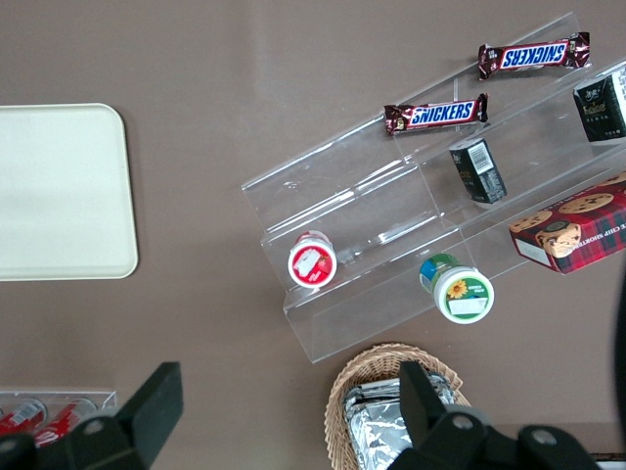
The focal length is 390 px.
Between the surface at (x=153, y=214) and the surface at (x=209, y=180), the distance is 0.100 meters.
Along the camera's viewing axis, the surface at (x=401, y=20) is 0.518 meters out.
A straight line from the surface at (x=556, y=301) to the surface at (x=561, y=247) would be 0.286 meters long.
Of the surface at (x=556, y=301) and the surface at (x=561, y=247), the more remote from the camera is the surface at (x=556, y=301).
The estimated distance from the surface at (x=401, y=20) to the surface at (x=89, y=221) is 0.525 meters.
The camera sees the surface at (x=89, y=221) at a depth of 0.576 meters.
